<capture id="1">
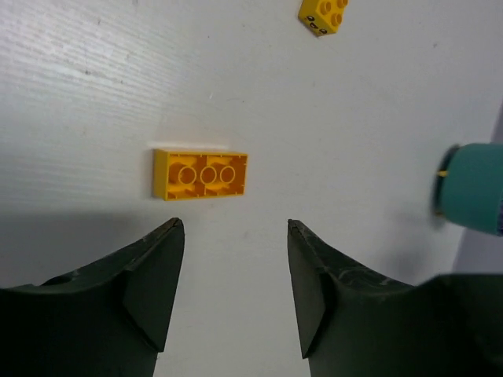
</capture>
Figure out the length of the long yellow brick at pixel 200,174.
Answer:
6.8cm
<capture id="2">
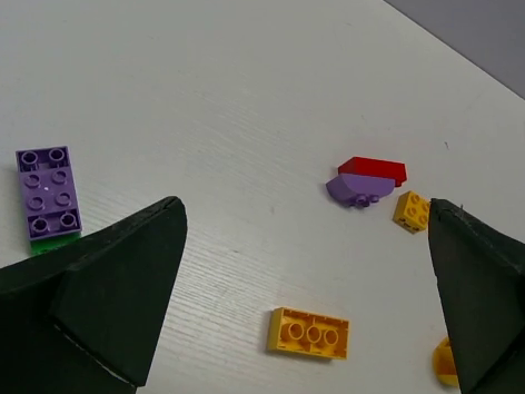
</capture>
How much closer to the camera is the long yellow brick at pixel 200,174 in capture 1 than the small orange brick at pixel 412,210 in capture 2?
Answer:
24.8cm
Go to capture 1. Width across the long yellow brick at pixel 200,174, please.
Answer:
3.2cm
